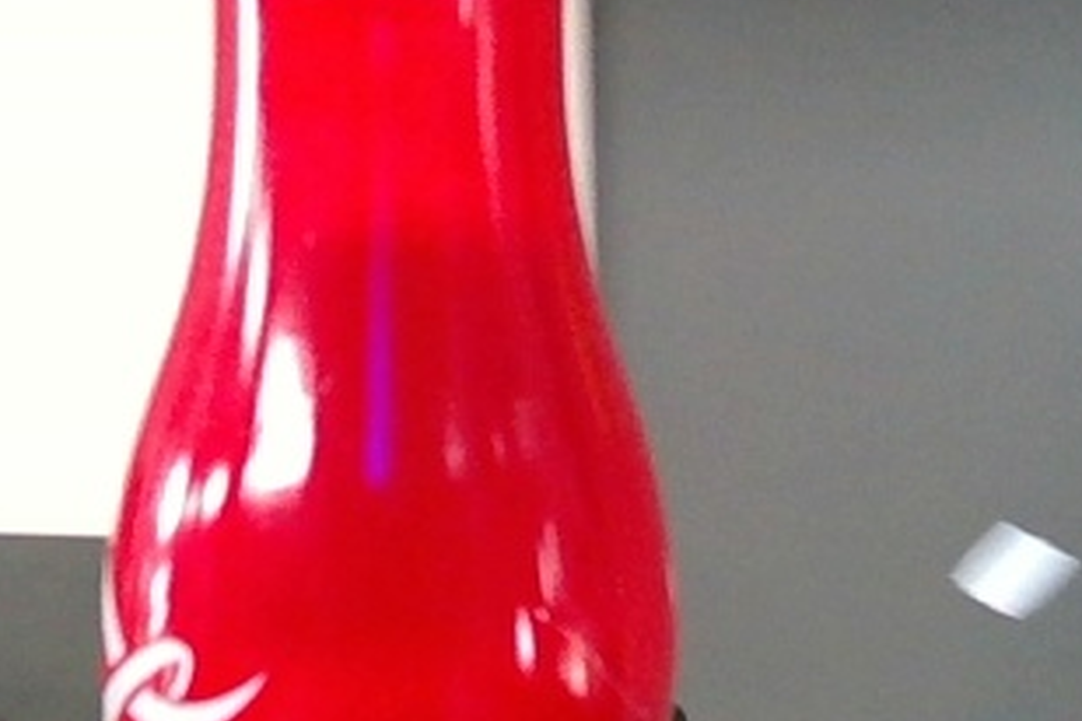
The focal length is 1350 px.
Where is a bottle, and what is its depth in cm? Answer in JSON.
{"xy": [393, 607], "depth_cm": 10.9}
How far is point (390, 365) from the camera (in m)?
0.107
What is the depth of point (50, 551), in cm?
51.6
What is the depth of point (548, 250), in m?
0.111
